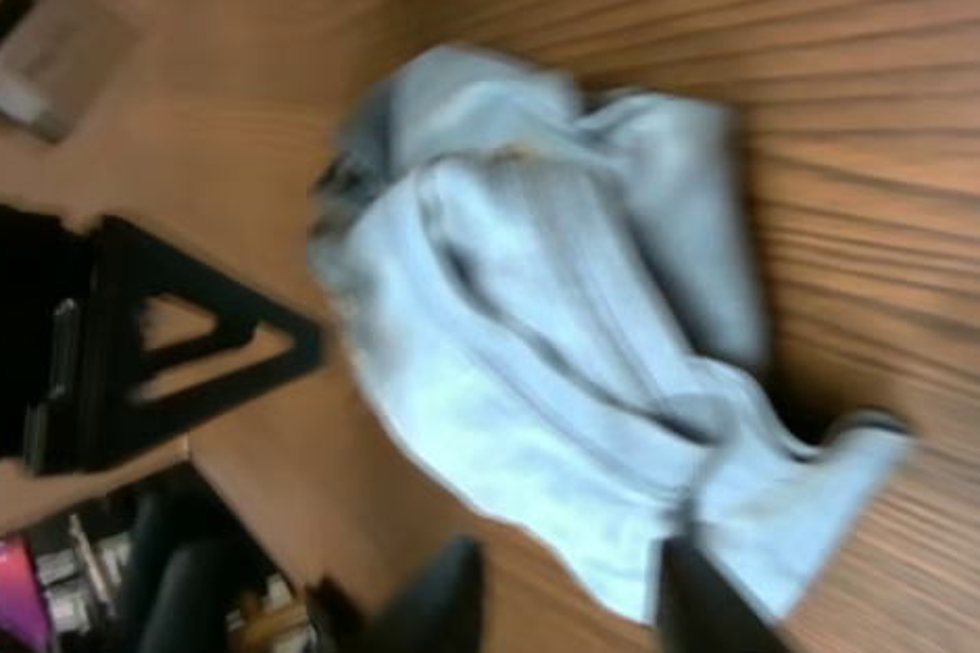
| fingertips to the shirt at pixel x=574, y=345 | 11 centimeters. |
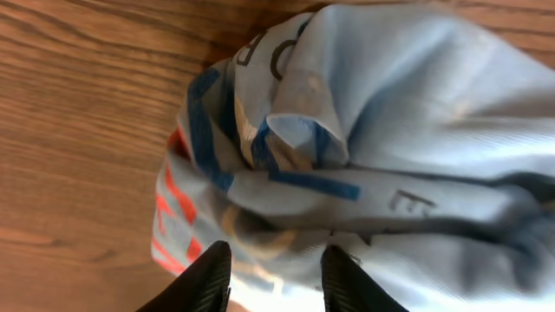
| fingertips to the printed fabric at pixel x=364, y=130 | 5 centimeters. |
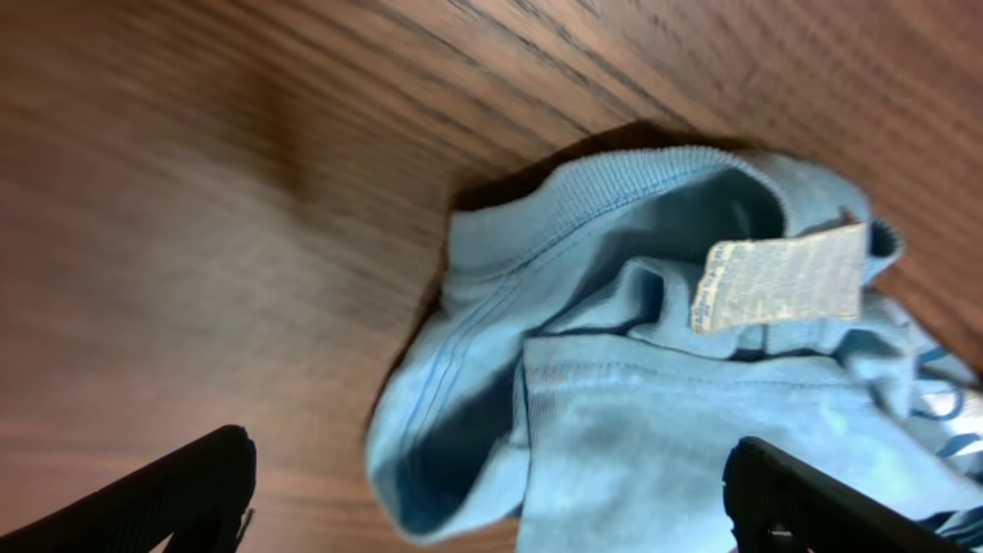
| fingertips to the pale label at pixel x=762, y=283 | 8 centimeters. |
